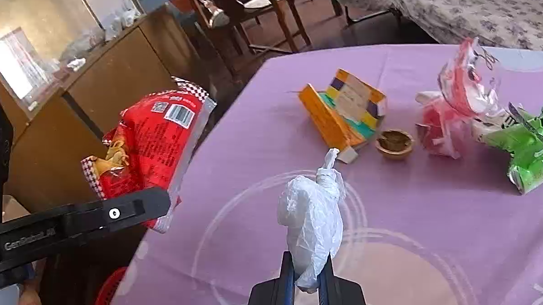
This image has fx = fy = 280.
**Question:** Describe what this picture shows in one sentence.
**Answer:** A dark gripper points at a twisted white plastic bag on a purple-covered table, with an open orange box, a small round container and crumpled wrappers nearby, and a red packet at the left.

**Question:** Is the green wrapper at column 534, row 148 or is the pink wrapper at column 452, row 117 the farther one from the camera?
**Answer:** the pink wrapper

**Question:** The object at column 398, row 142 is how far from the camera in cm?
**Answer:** about 23.2 centimetres

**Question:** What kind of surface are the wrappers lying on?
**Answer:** They are on a table with a light purple covering that has pale circular patterns.

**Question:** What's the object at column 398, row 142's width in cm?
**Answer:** about 3.3 centimetres

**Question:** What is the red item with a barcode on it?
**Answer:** A red snack-style packet

